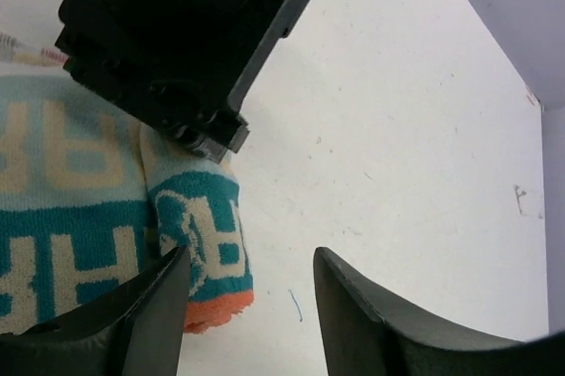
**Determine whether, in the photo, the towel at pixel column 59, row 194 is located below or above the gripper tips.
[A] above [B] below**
A

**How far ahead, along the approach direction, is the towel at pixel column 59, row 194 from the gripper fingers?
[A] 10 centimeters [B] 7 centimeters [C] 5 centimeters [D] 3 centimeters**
D

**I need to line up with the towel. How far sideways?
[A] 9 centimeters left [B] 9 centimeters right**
A

